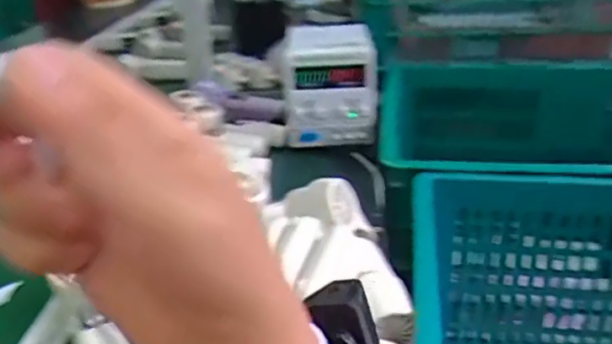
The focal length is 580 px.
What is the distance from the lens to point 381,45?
1.05 meters

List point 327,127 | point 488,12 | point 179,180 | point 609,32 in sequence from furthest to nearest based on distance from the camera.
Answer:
point 609,32, point 488,12, point 327,127, point 179,180

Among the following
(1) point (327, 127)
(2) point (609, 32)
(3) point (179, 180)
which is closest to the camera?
(3) point (179, 180)

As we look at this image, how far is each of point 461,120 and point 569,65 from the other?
0.737 feet

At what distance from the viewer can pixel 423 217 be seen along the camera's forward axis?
70.4 cm

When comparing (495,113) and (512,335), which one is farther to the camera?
(495,113)

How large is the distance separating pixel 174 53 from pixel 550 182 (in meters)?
0.99

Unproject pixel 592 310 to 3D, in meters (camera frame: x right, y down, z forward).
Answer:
(0.365, 0.177, 0.746)

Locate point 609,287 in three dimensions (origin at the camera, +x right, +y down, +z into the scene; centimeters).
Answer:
(36.4, 13.9, 70.1)

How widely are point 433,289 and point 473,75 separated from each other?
16.74 inches

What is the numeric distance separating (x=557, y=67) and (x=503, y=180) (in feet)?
1.63

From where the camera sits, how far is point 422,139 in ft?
3.66

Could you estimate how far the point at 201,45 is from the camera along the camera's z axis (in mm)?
1224

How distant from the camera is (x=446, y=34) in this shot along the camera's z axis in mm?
1111

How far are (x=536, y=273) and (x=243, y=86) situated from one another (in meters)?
0.71

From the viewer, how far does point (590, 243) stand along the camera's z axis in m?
0.68

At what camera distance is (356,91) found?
2.669 feet

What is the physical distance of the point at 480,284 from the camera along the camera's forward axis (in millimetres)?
743

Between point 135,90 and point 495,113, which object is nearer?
point 135,90

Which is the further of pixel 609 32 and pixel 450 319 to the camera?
pixel 609 32

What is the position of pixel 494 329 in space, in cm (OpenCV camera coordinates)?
(25.1, 20.9, 77.9)

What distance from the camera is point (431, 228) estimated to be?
716mm

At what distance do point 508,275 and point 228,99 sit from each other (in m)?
0.51
